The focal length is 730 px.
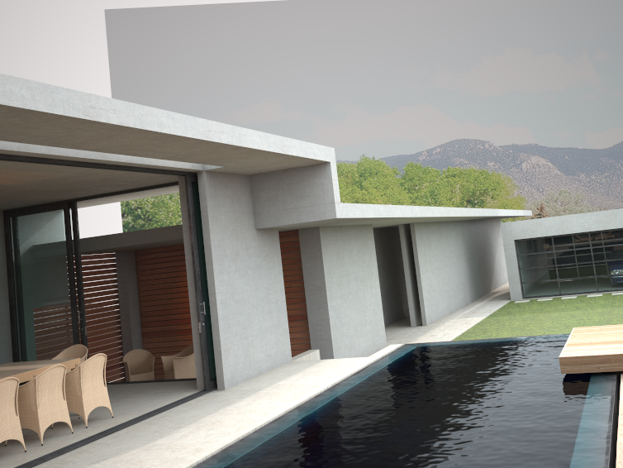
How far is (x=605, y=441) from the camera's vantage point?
6257mm

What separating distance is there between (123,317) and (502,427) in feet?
37.7

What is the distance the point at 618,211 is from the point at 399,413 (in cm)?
1912

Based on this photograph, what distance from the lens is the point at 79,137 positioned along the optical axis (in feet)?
24.3

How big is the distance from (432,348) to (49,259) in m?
6.95

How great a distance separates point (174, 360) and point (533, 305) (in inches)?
526

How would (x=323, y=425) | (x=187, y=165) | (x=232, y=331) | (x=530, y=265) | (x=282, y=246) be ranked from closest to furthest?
(x=323, y=425), (x=187, y=165), (x=232, y=331), (x=282, y=246), (x=530, y=265)

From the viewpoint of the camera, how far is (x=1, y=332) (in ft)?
44.3

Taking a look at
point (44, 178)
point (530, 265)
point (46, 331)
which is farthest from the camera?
point (530, 265)

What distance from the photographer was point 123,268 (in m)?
16.9

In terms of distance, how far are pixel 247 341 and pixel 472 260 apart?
58.7 ft

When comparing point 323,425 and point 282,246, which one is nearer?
point 323,425

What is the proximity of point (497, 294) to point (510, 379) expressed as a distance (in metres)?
20.3

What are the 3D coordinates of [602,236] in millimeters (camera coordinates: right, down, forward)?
(10061, 80, 24938)

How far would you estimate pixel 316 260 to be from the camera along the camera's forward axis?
49.1ft

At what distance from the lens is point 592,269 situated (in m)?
25.1

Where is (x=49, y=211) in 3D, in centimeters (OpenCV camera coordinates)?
(-471, -42, 1336)

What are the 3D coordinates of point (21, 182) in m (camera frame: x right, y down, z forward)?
(-4.00, -0.72, 10.24)

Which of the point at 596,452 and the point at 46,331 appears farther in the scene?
the point at 46,331

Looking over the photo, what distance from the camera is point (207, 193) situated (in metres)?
11.2

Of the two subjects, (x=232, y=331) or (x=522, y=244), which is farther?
(x=522, y=244)

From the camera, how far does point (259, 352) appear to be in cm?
1209

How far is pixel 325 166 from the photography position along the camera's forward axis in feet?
38.9
